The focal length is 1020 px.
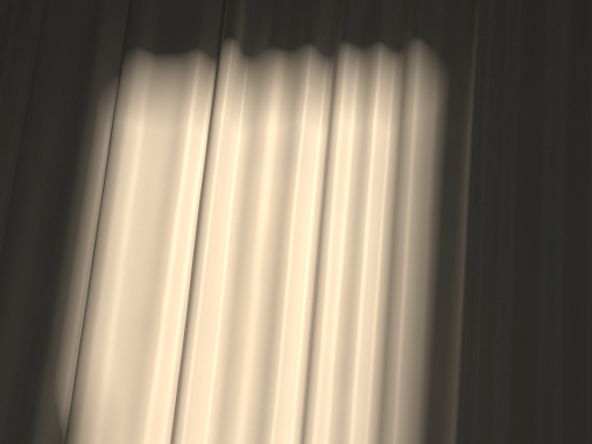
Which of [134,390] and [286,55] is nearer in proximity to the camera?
[134,390]

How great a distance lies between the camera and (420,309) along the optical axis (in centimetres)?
503

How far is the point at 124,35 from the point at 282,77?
105cm

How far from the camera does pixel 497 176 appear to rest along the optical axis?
5.20m

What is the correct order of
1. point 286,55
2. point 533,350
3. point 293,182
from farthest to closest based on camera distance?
point 286,55
point 293,182
point 533,350

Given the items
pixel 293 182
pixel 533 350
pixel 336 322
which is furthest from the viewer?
pixel 293 182

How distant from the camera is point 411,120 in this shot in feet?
17.7

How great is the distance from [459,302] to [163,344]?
1.53 m

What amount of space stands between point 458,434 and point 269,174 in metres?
1.74

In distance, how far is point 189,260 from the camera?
17.9 ft

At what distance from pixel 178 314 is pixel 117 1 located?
77.7 inches

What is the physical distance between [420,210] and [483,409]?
3.53ft

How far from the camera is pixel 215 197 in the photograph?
5.44 metres

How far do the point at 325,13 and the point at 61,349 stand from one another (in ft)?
7.64

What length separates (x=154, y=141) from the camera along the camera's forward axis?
5752 mm

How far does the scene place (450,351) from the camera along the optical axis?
4901mm

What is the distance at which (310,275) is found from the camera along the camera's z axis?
528 centimetres

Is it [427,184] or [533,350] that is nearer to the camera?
[533,350]

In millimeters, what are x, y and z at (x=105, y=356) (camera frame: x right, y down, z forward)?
(-990, 695, 5285)

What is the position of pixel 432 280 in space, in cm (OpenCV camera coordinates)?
(68, 29, 509)

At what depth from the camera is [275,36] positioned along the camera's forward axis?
229 inches

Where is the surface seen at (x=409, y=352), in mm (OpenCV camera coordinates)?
(551, 631, 4925)

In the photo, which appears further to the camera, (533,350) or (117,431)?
(117,431)
